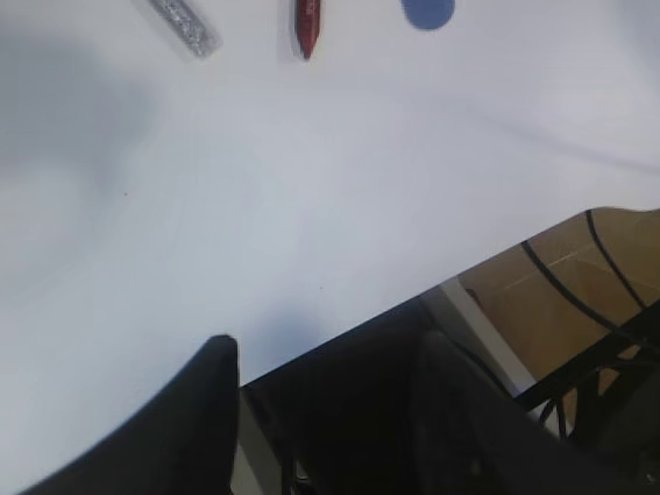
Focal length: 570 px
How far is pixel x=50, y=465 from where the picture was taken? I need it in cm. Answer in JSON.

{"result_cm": 33.7}

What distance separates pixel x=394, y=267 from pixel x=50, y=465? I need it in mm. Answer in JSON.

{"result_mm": 233}

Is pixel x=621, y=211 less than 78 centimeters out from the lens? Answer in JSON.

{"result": true}

